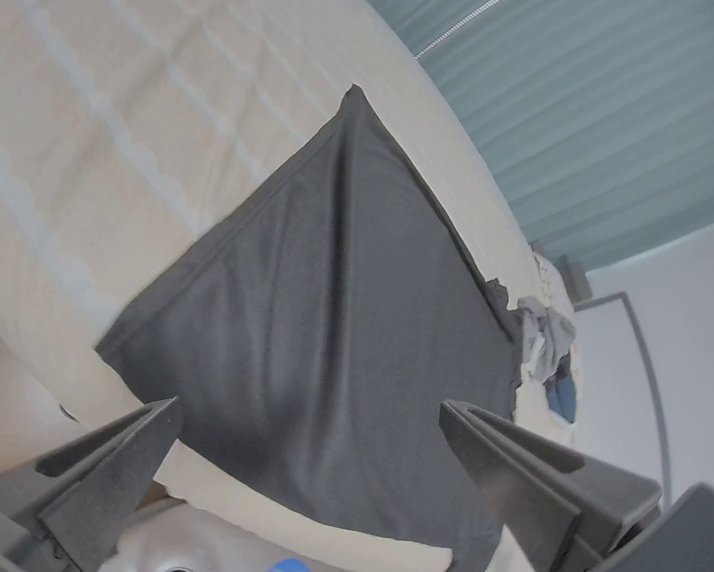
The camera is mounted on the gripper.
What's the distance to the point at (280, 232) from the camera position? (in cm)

19.1 cm

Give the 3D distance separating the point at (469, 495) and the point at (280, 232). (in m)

0.372 m

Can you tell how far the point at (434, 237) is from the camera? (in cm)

38.9 cm

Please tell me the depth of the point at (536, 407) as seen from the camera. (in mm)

667 mm

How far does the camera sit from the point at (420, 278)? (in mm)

326 mm

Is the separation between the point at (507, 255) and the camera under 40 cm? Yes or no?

No

